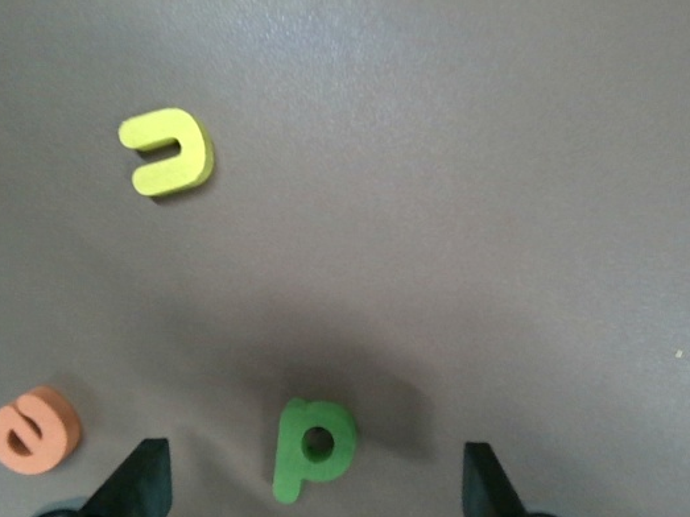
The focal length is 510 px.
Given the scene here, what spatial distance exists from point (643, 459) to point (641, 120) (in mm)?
108

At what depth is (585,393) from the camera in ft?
0.525

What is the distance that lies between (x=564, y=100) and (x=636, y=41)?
0.027m

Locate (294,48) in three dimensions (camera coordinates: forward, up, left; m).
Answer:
(0.156, 0.064, 0.015)

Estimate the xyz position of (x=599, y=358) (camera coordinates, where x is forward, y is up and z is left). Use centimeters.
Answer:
(15.9, -3.2, -8.1)

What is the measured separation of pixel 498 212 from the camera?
0.157m

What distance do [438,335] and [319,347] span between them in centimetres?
3.8

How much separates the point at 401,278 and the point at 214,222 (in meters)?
0.061

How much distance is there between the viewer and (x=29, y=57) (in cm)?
16.1

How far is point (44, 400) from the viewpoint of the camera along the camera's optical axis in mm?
163

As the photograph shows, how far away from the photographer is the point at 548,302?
158mm

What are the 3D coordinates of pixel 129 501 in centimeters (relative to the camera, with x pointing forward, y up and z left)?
(12.3, -5.9, 5.2)

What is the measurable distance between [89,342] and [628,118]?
0.184 metres

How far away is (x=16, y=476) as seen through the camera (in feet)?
0.566

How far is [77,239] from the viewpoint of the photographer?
16.4 cm

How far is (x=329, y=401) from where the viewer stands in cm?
16.4

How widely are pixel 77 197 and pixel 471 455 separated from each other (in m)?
0.143

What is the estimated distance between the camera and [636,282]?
0.513 feet
